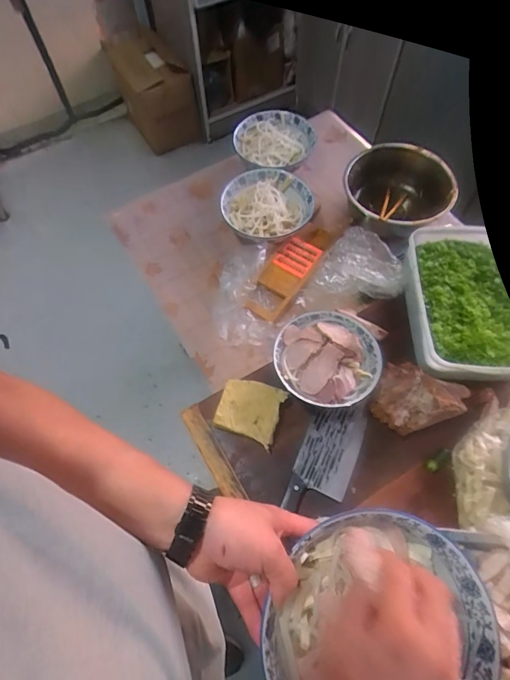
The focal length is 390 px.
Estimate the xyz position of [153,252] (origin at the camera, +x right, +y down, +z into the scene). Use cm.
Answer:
(-25.5, -21.9, 97.2)

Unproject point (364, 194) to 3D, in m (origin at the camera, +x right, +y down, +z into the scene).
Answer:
(0.290, -0.386, 1.029)

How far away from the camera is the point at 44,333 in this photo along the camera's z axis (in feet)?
6.131

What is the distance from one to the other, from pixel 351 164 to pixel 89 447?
2.937 feet

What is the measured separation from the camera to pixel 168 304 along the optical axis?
88.7 cm

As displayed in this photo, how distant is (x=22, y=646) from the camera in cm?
20.2

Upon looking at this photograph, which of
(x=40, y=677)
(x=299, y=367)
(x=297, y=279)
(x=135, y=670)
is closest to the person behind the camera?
(x=40, y=677)

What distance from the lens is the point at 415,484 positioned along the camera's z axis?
659 millimetres

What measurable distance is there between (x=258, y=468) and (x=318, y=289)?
1.315 feet

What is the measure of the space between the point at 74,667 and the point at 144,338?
1.534 metres

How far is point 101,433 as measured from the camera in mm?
364

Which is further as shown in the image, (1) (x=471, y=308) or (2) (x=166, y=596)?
(1) (x=471, y=308)

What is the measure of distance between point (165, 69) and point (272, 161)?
1145 mm

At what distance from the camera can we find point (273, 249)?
0.942m

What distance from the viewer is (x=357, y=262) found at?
31.59 inches

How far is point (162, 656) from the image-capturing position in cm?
29.3

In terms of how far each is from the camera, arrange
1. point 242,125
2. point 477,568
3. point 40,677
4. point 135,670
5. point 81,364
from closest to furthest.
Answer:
1. point 40,677
2. point 135,670
3. point 477,568
4. point 242,125
5. point 81,364

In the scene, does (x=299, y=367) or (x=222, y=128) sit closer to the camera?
(x=299, y=367)

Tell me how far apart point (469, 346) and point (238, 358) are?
437 mm

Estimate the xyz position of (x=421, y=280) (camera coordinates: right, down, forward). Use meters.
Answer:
(0.320, -0.114, 0.745)

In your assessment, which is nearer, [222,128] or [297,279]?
[297,279]

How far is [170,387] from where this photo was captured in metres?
1.663

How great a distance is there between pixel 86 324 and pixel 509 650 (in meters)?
1.799
